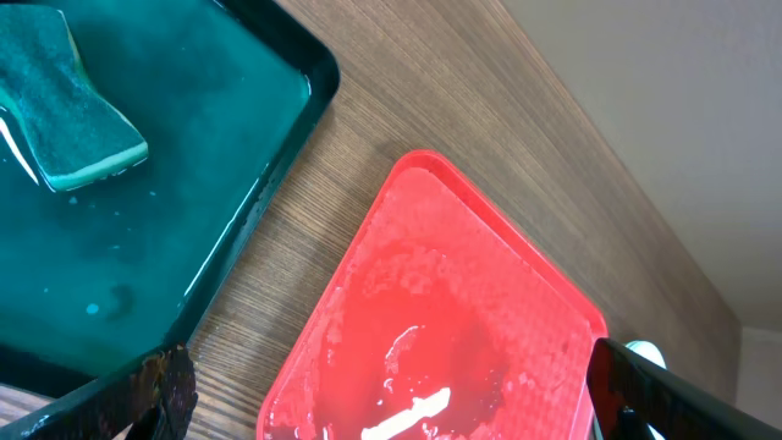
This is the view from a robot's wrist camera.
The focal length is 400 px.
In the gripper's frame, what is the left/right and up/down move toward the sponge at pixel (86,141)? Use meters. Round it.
left 0.17 metres / up 0.02 metres
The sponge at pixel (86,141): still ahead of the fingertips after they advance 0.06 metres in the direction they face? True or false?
true
